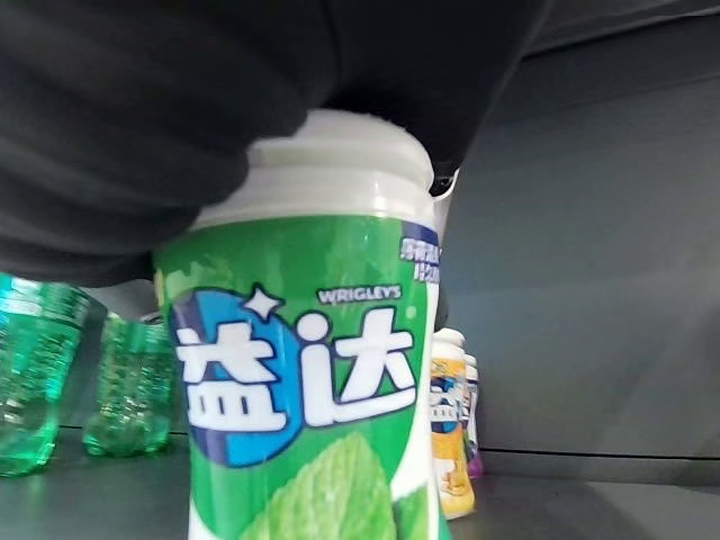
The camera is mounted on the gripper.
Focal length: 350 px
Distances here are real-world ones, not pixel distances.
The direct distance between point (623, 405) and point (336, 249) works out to 32.0 cm.
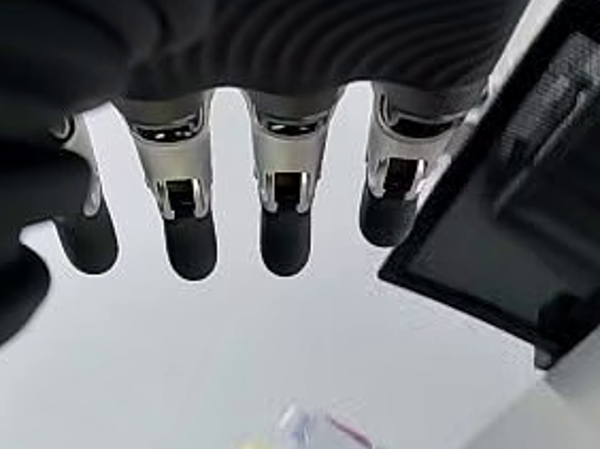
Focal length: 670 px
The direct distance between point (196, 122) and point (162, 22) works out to 7.8 cm.
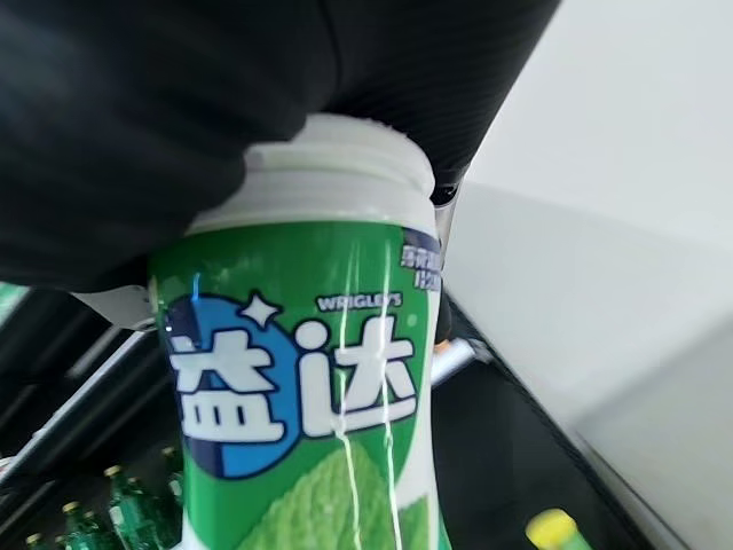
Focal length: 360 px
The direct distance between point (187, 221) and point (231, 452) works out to 4.1 cm.
